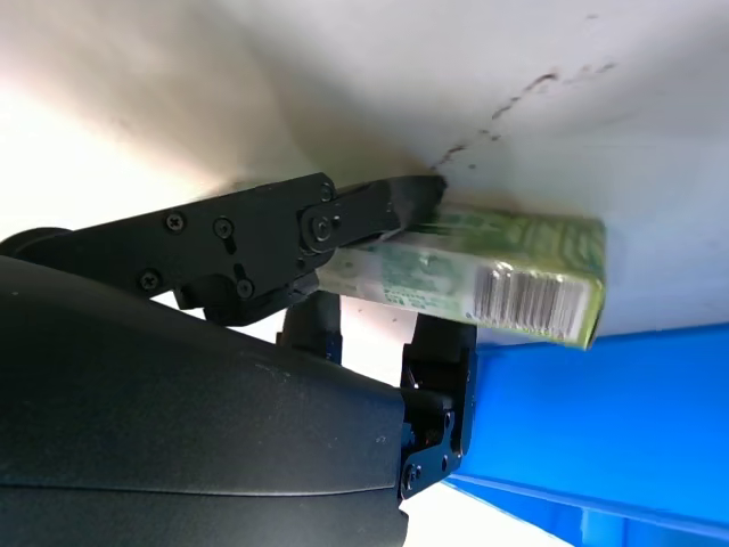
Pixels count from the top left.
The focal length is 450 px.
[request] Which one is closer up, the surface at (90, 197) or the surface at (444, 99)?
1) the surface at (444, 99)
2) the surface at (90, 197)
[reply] 1
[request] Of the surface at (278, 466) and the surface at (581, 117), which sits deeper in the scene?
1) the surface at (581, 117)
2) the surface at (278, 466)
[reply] 1
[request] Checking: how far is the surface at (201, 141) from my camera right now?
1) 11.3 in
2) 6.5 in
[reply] 2
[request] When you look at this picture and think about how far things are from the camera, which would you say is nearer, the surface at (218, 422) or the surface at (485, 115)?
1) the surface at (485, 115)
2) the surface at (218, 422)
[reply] 2
